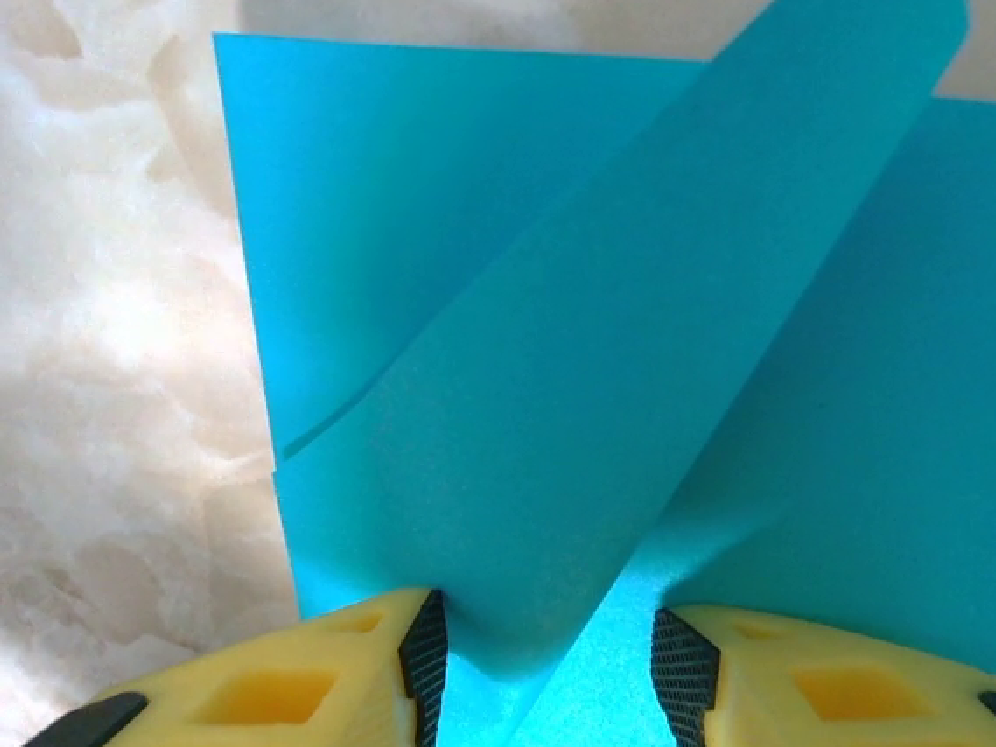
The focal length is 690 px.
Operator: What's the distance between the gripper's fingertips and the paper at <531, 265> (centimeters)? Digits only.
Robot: 4.9
